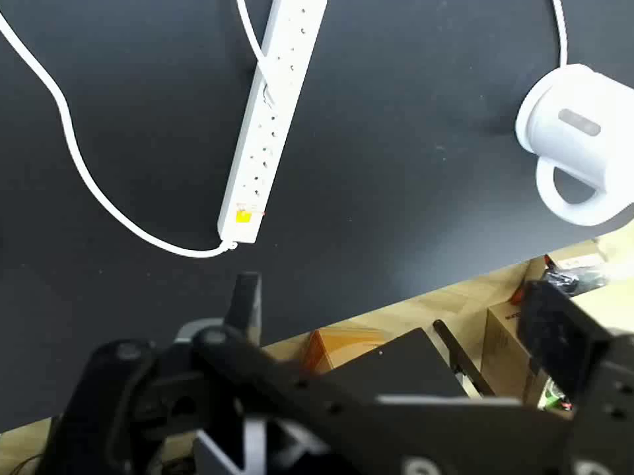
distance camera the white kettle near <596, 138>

about 66.6 centimeters

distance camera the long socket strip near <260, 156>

about 62.2 centimeters

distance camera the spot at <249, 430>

about 9.7 centimeters

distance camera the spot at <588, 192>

about 88.7 centimeters

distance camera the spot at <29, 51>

about 49.9 centimeters

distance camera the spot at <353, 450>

about 7.3 centimeters

